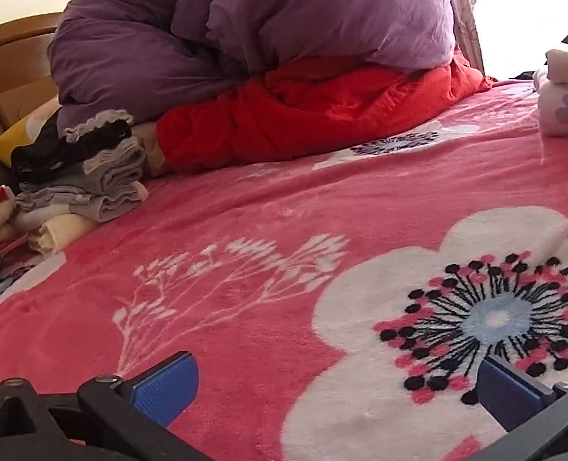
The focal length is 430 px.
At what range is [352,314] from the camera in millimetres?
240

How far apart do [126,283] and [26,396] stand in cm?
31.2

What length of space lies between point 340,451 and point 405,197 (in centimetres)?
25.3

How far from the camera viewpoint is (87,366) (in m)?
0.264

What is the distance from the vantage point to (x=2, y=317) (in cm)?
37.4

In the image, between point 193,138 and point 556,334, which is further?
point 193,138

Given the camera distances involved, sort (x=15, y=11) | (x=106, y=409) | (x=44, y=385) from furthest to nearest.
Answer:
1. (x=15, y=11)
2. (x=44, y=385)
3. (x=106, y=409)

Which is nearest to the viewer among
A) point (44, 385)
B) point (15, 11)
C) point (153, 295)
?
point (44, 385)

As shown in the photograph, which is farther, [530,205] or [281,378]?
[530,205]

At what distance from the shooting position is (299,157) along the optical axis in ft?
1.990

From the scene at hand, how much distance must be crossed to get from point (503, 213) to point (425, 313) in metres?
0.120

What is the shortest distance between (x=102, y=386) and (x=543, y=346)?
7.16 inches

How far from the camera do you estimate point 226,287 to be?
12.26 inches

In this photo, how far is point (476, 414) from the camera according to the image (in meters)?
0.149

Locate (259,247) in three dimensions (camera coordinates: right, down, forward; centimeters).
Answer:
(-2.1, 1.4, 35.5)

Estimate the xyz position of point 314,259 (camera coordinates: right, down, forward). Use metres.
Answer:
(0.022, 0.021, 0.309)

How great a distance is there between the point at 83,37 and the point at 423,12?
616 millimetres

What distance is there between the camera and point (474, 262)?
0.245 m

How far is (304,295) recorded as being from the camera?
10.68 inches

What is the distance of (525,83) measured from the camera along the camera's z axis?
816 mm

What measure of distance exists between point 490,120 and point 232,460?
575 mm

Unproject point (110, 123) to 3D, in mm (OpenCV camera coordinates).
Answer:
(-243, -148, 545)

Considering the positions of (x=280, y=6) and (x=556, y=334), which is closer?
(x=556, y=334)
